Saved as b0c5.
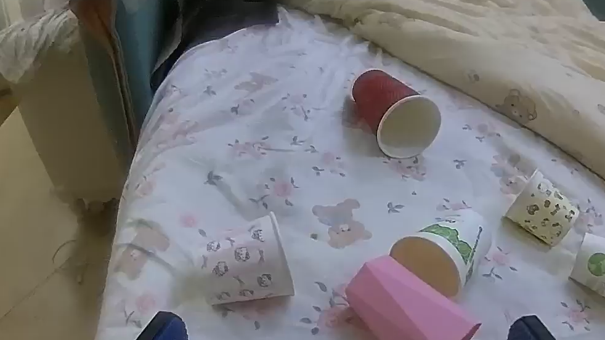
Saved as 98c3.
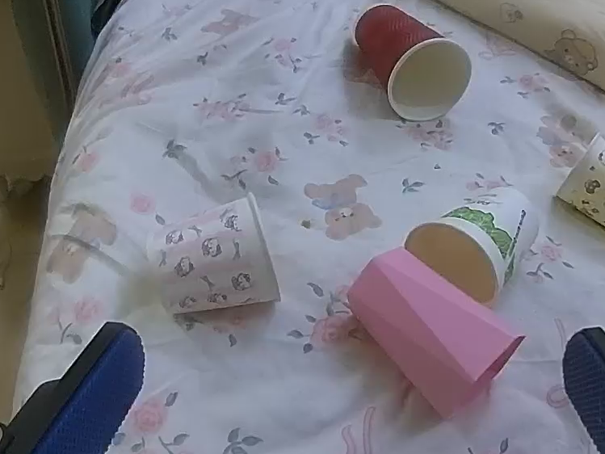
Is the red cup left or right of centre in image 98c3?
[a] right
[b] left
[a] right
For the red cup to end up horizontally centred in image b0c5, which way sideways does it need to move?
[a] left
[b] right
[a] left
